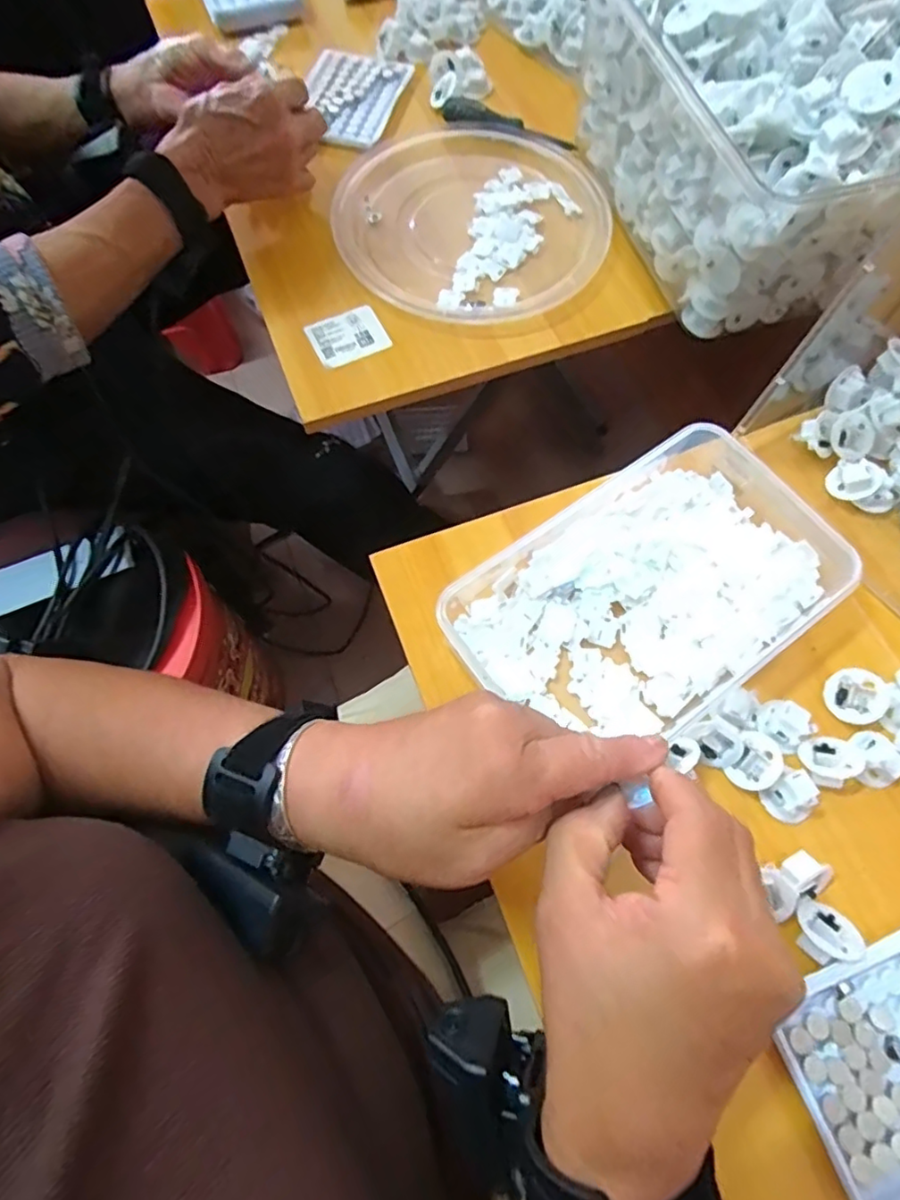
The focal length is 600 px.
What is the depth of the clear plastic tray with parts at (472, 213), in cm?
53.3
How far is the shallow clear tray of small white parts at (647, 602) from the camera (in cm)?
37.7
